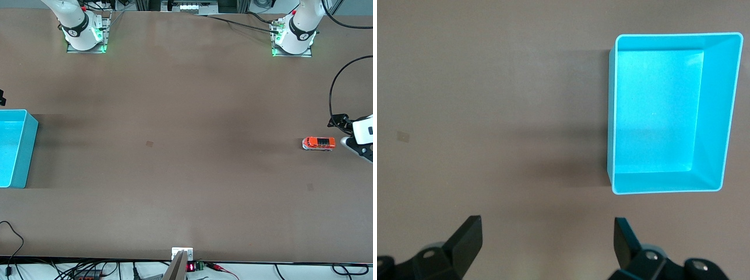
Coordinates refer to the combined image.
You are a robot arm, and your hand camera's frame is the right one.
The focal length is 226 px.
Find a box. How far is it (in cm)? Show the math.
Position in the image: (712, 117)
Endpoints: (673, 192), (675, 34)
Span in the image = √((675 - 673)² + (192 - 34)²) = 158 px
Real span ≈ 31.7 cm
Distance = focal length × real span / span in the image = 226 × 31.7 / 158 = 45.3 cm
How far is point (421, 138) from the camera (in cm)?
54.8
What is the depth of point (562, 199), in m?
0.589
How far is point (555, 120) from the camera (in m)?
0.545
